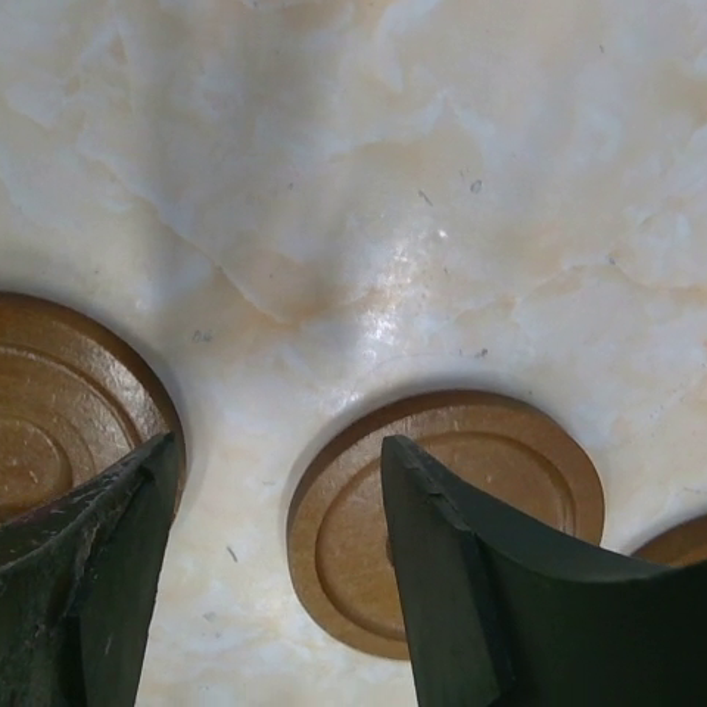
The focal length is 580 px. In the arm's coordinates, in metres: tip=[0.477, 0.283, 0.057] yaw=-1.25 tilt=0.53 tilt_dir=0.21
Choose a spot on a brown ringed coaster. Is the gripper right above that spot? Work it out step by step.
Brown ringed coaster: pixel (504, 445)
Spot straight below the gripper: (273, 386)
Offset right in the picture ≈ 0.075 m
Offset up in the picture ≈ -0.020 m
Picture right, in the arm's axes = (cos(yaw), sin(yaw)) = (cos(-1.25), sin(-1.25)) = (0.315, -0.949)
Picture up, in the arm's axes = (-sin(yaw), cos(yaw)) = (0.949, 0.315)
Move = offset right · picture right + offset up · picture up = 0.075 · (0.315, -0.949) + (-0.020) · (0.949, 0.315) = (0.005, -0.077) m
Target = tip + move = (0.477, 0.283) + (0.005, -0.077) = (0.482, 0.206) m
Length of the move = √(0.005² + (-0.077)²) = 0.077 m
Lined up (within 0.02 m)? 0.077 ≥ 0.02, so no
